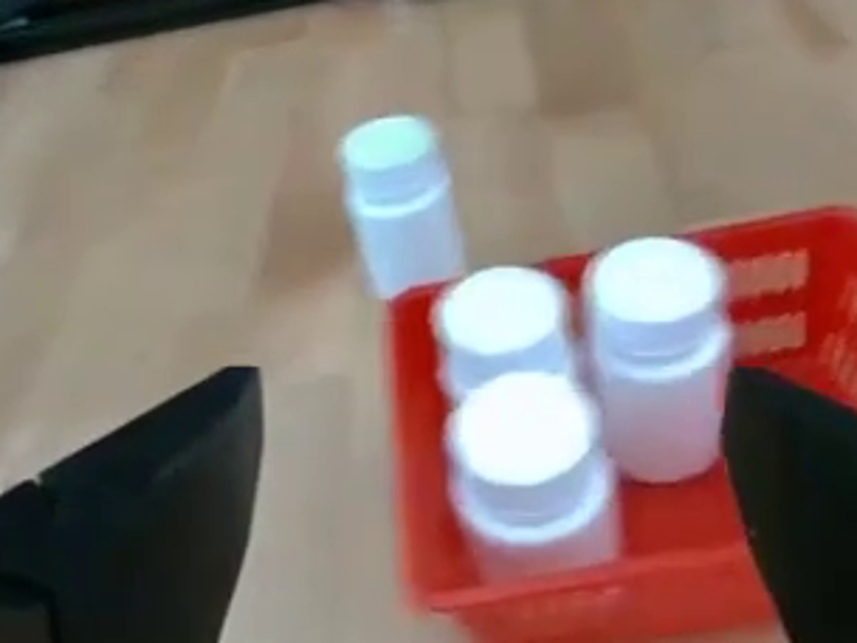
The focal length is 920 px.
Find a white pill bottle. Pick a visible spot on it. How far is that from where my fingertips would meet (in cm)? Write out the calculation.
Where the fingertips would meet: at (502, 410), depth ≈ 11.0 cm
White pill bottle: at (655, 283), depth ≈ 25.0 cm
Forward = object depth - fingertip depth = 25.0 - 11.0 = 14.0 cm
Right of the fingertips ≈ 5.5 cm
Down from the fingertips ≈ -1.0 cm
Total distance = √(forward² + right² + down²) = √(14.0² + 5.5² + (-1.0)²) = 15.1 cm
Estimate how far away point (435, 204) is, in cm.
34.1
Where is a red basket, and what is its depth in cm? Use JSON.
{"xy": [838, 325], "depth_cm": 28.7}
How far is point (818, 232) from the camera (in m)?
0.281
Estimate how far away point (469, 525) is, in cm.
22.5
